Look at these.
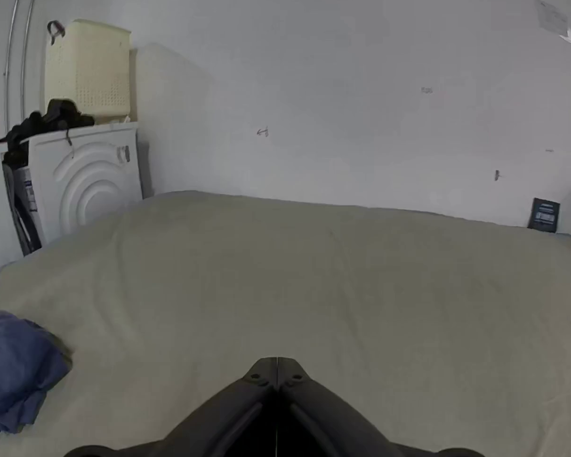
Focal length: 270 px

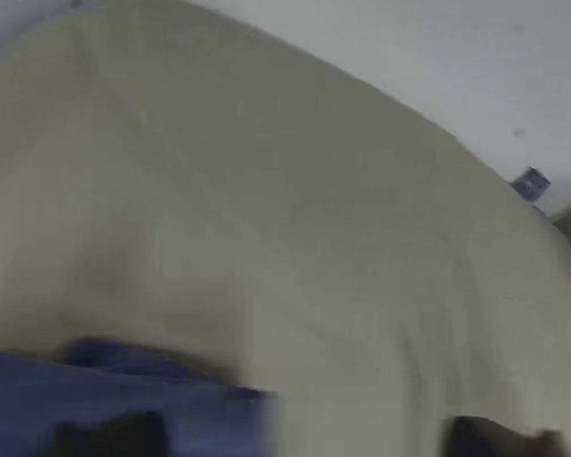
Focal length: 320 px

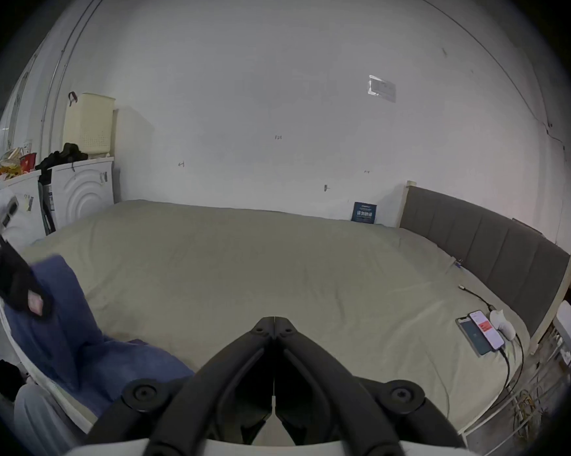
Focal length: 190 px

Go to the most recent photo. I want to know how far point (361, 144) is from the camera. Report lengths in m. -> 1.087 meters.
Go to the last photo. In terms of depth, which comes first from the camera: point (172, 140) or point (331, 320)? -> Point (331, 320).
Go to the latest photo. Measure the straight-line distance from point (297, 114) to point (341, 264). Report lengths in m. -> 0.946 meters.
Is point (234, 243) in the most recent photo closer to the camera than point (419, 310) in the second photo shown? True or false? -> False.
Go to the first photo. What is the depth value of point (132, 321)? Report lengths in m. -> 0.343 meters.
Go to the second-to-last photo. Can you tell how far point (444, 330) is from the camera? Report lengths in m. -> 0.378 meters.
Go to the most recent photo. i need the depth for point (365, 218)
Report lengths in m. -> 1.245 meters.
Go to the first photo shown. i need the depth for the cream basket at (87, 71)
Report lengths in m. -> 0.789 meters.
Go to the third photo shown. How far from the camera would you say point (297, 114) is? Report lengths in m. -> 1.027 meters.
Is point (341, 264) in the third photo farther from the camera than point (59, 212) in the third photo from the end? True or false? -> False.
